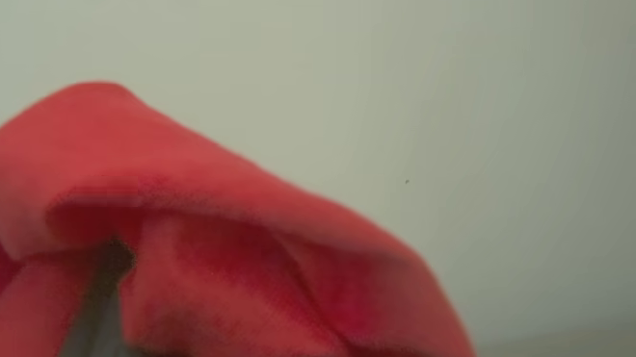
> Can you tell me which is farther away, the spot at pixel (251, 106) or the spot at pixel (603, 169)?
The spot at pixel (603, 169).
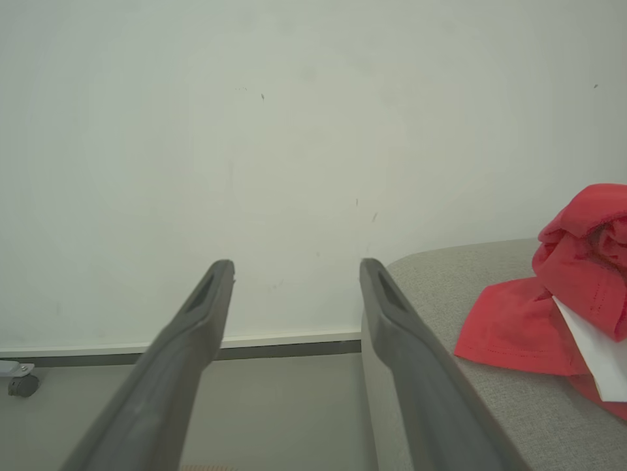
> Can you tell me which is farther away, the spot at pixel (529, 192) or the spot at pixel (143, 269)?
The spot at pixel (143, 269).
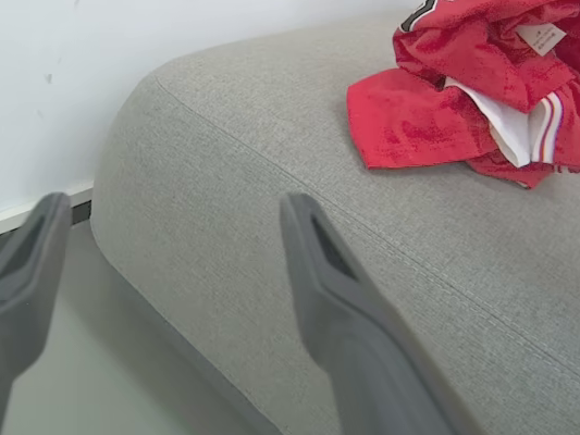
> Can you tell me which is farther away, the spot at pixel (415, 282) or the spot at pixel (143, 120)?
The spot at pixel (143, 120).
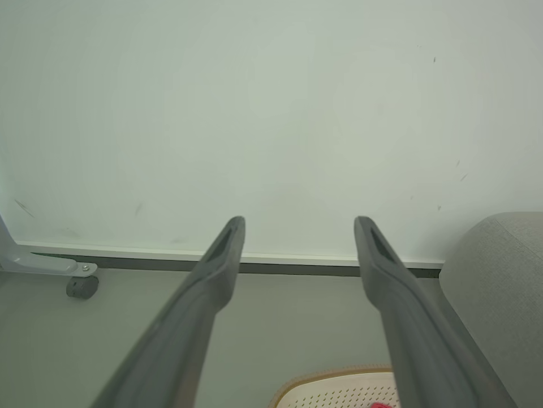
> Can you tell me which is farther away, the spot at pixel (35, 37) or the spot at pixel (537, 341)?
The spot at pixel (35, 37).
